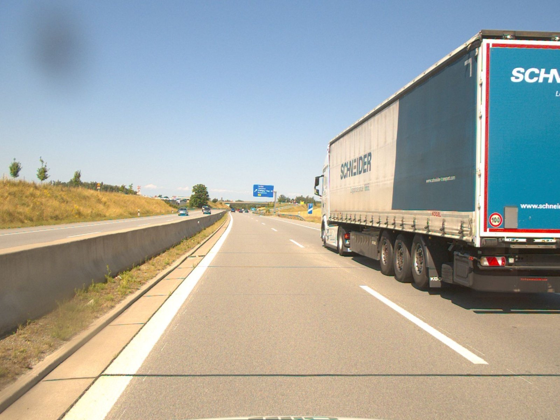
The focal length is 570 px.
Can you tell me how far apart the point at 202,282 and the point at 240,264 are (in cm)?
410

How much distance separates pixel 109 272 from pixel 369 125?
311 inches

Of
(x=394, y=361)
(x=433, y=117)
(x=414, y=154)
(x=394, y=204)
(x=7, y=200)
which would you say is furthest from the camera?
(x=7, y=200)

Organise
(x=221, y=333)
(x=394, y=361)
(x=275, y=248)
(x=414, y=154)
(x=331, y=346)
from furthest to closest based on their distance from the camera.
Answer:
1. (x=275, y=248)
2. (x=414, y=154)
3. (x=221, y=333)
4. (x=331, y=346)
5. (x=394, y=361)

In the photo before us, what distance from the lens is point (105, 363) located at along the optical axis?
5656 mm

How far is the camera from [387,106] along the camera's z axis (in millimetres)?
13365

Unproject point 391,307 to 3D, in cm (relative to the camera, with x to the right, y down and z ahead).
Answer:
(176, 147, 899)

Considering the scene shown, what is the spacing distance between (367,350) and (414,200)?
5.62 meters

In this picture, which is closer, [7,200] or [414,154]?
[414,154]

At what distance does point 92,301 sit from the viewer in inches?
343

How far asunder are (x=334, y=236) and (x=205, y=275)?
8.69 metres

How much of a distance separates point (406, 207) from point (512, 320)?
4.36m

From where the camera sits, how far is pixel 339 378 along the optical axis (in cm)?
521

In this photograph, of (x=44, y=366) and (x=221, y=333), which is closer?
(x=44, y=366)

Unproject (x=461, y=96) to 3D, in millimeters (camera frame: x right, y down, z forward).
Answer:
(2872, -1716, 9019)

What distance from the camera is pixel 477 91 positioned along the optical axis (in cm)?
835

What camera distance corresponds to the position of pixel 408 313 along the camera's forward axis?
28.0 ft

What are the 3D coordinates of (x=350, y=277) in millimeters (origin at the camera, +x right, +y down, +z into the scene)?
(1628, 1475, 13067)

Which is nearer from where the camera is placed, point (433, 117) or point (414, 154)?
point (433, 117)

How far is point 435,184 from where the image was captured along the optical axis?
1007 centimetres

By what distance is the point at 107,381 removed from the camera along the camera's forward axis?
5.03 m

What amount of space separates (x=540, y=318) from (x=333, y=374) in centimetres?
416

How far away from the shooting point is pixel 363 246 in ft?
53.3
